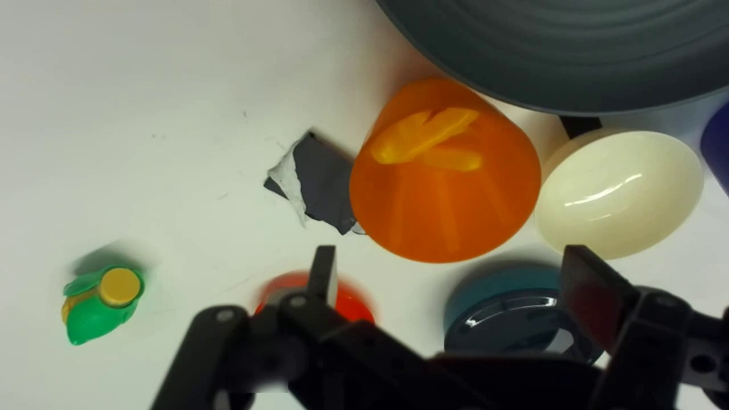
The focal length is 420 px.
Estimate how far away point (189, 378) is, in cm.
8.7
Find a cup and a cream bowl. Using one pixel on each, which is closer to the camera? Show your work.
Cup: at (444, 211), depth ~ 18.4 cm
Cream bowl: at (621, 194), depth ~ 24.4 cm
Depths: 18.4 < 24.4
Closer to the camera: cup
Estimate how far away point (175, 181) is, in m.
0.268
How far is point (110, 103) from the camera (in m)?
0.239
